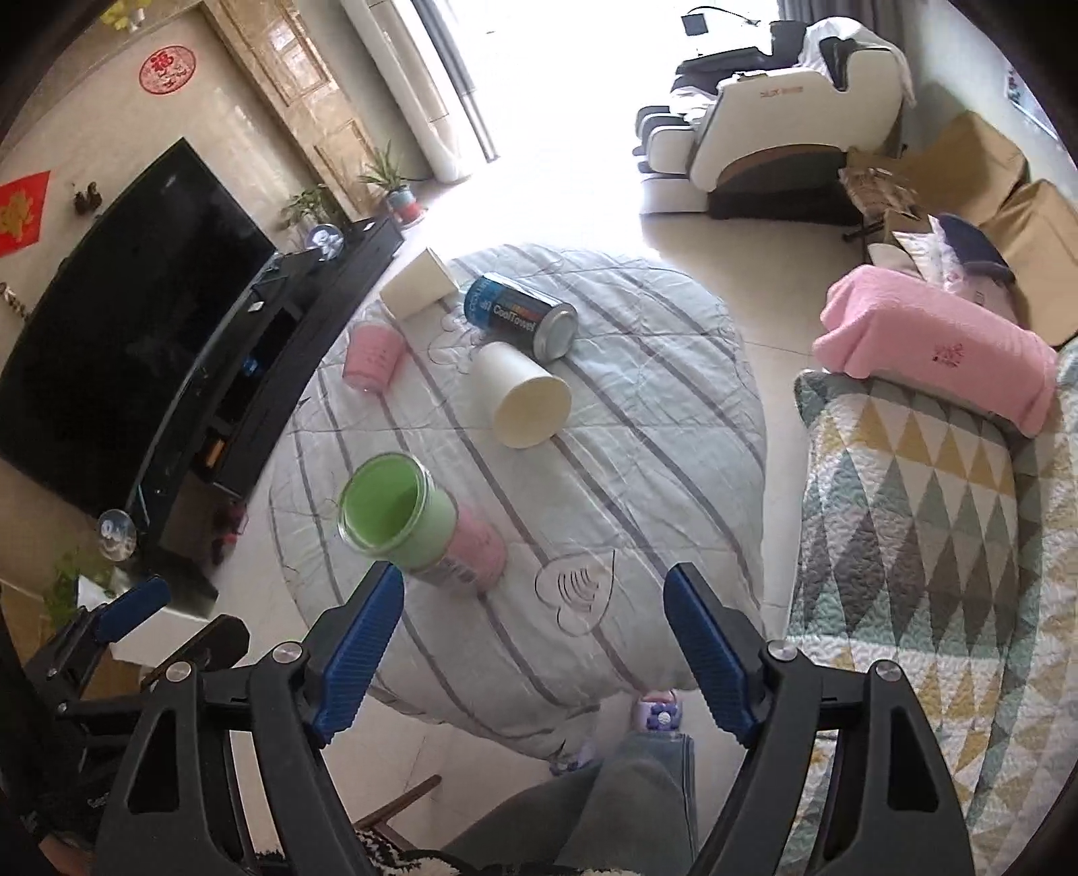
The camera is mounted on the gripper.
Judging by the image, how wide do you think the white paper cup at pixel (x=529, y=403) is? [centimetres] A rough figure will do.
Something like 6 cm.
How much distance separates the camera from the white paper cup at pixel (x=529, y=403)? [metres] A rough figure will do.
Around 0.34 m.
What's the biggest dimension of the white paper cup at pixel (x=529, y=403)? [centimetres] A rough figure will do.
Maybe 10 cm.
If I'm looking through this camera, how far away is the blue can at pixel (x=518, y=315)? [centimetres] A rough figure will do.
About 38 cm from the camera.
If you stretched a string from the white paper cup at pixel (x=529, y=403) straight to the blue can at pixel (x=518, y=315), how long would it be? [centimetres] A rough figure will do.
Close to 10 cm.
